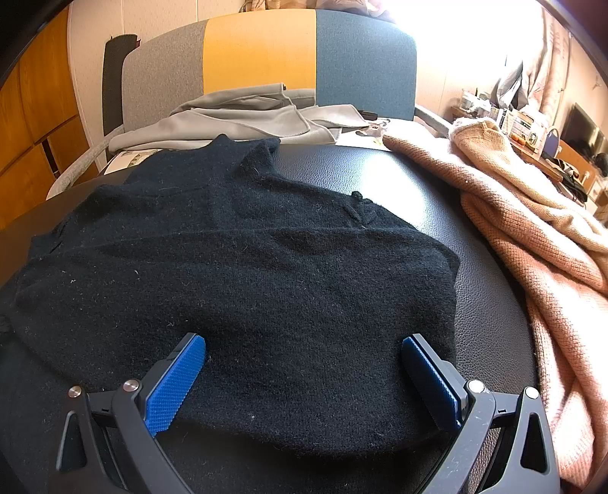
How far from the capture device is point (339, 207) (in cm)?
17.7

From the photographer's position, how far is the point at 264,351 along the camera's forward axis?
0.11 metres

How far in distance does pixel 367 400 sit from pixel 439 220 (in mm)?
181

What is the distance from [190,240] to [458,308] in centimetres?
19.4

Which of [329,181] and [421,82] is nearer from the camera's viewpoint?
[329,181]

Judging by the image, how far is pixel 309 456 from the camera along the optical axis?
0.08 m

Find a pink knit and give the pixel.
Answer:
(532, 235)

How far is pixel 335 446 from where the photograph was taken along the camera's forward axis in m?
0.08

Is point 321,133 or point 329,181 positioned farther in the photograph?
point 321,133

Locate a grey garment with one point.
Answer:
(247,118)

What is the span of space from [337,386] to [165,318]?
0.321ft

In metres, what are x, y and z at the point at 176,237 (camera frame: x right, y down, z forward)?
(-0.091, -0.020, 0.149)

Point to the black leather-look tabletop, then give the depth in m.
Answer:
(380, 178), 0.236 m

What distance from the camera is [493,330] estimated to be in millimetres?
125

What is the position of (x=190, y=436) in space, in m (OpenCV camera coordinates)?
(-0.054, 0.082, 0.080)

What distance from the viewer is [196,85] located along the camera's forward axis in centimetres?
56.3

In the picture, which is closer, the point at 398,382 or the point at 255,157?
the point at 398,382

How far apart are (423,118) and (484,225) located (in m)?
0.73

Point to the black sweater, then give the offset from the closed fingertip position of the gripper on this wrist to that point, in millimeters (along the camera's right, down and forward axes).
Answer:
(243,266), offset (-37, -36, 7)

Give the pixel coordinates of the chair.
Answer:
(265, 49)

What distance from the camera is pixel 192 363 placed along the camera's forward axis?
9.3 cm

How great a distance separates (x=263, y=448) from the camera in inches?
3.17
